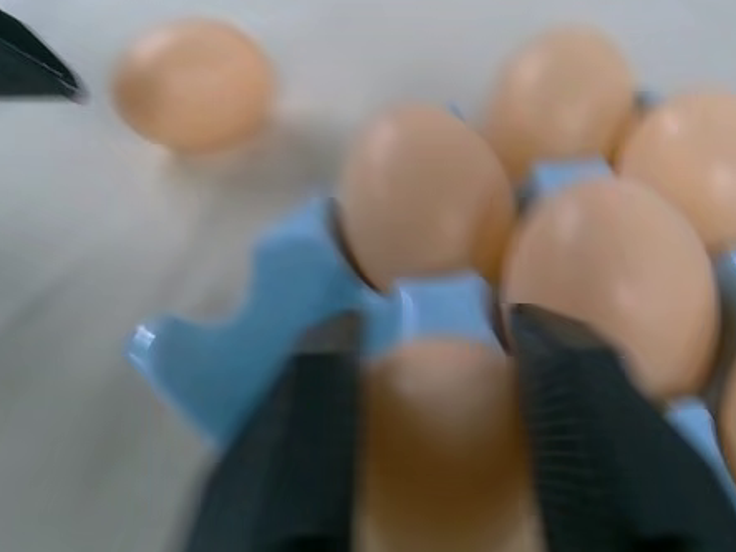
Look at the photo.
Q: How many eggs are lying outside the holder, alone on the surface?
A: Just one egg is lying on its own.
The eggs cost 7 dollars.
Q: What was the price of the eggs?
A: 7 dollars.
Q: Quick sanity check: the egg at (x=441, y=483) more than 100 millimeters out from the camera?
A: no
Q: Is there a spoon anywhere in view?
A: No, there isn't.
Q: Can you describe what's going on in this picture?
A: A dark two-fingered gripper is reaching in around a brown egg at the bottom of the view. More brown eggs sit in a blue holder, and another rests by itself on a pale grey surface. The picture is rather blurry.
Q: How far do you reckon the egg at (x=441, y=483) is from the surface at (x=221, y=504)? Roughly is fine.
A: Estimated: 31 millimeters.
